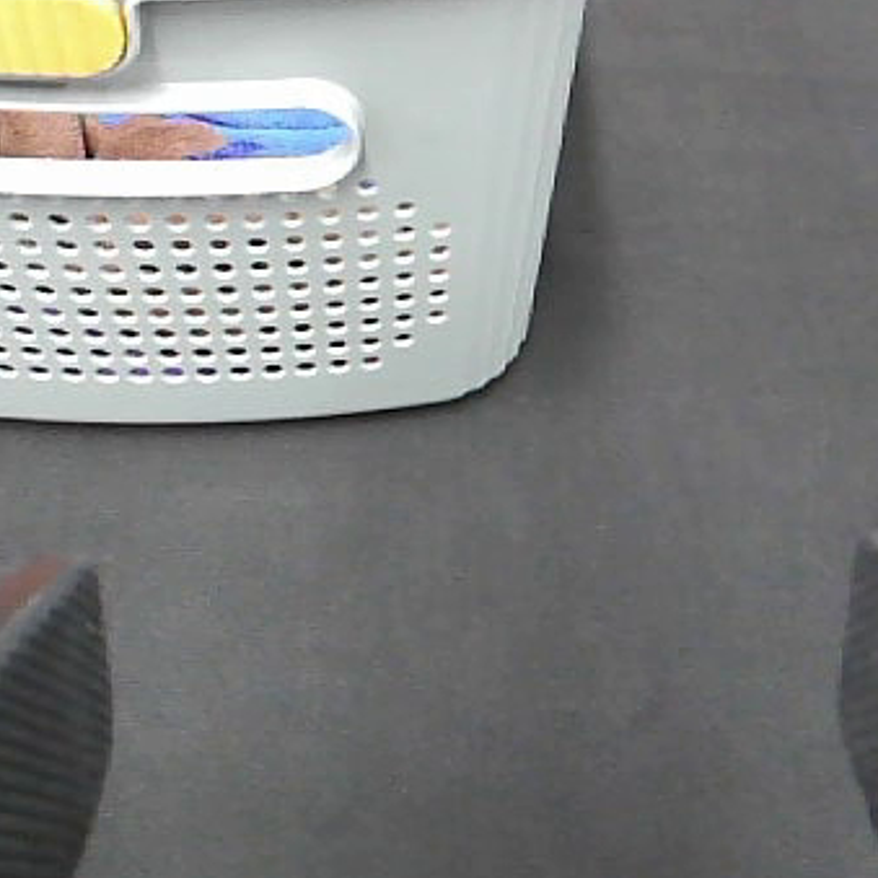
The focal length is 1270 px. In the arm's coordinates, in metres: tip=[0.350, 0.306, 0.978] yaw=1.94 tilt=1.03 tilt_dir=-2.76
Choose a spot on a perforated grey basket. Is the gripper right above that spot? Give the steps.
Perforated grey basket: at (200, 268)
Where the gripper would land: below the image
Error right in the image ≈ -0.075 m
Error up in the image ≈ 0.183 m
Image right, in the arm's axes = (cos(yaw), sin(yaw)) = (cos(1.94), sin(1.94)) = (-0.361, 0.933)
Image up, in the arm's axes = (-sin(yaw), cos(yaw)) = (-0.933, -0.361)
Move = error right · image right + error up · image up = -0.075 · (-0.361, 0.933) + 0.183 · (-0.933, -0.361) = (-0.144, -0.136) m
New position = tip + move = (0.350, 0.306) + (-0.144, -0.136) = (0.206, 0.170) m
Distance to move = √((-0.144)² + (-0.136)²) = 0.198 m
Lined up (within 0.02 m)? 0.198 ≥ 0.02, so no
